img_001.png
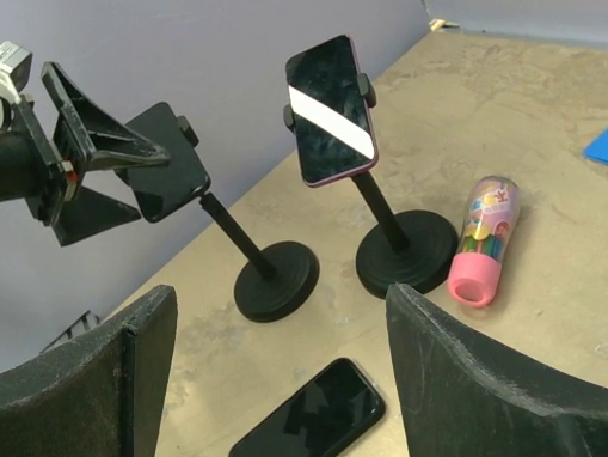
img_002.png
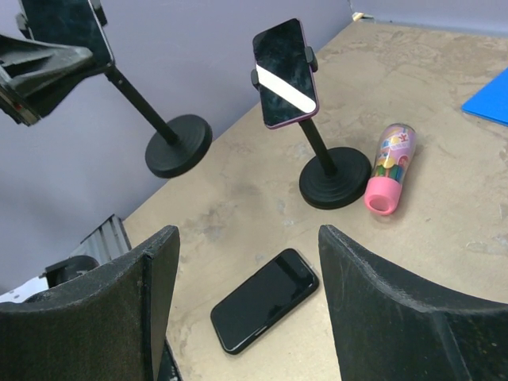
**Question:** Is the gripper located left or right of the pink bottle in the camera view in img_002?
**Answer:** Left

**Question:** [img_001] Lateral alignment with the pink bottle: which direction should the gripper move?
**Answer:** Right

